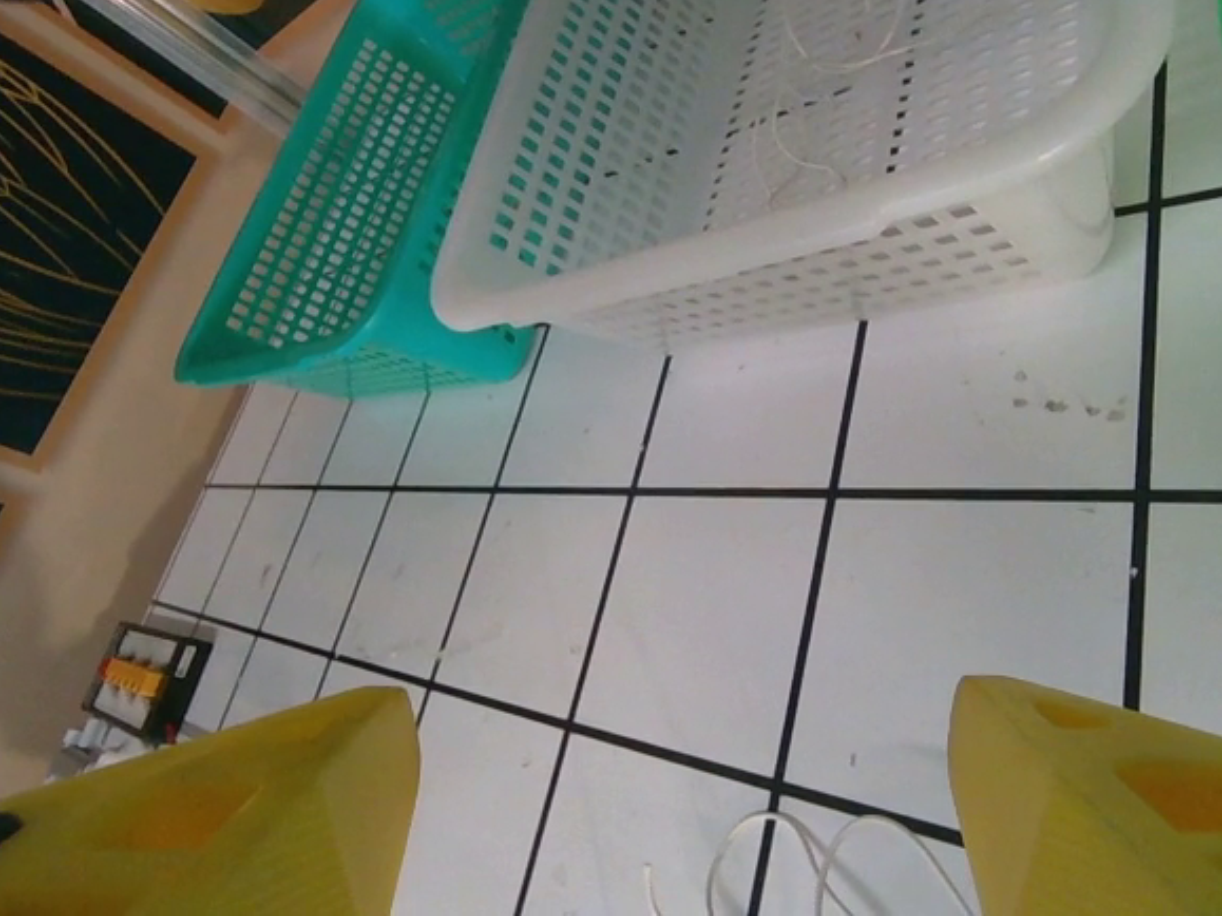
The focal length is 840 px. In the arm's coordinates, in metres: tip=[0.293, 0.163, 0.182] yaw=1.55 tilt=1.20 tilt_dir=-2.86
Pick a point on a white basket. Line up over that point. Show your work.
White basket: pixel (634, 207)
Going straight down, the gripper lands at: (1109, 882)
Error right in the image: about -0.112 m
Error up in the image: about 0.286 m
Image right, in the arm's axes = (cos(yaw), sin(yaw)) = (cos(1.55), sin(1.55)) = (0.021, 1.000)
Image up, in the arm's axes = (-sin(yaw), cos(yaw)) = (-1.000, 0.021)
Move = error right * image right + error up * image up = -0.112 * (0.021, 1.000) + 0.286 * (-1.000, 0.021) = (-0.288, -0.106) m
Goal = tip + move = (0.293, 0.163) + (-0.288, -0.106) = (0.005, 0.057) m
Length of the move = sqrt((-0.288)^2 + (-0.106)^2) = 0.307 m
Already lined up (within 0.02 m)? 0.307 >= 0.02, so no
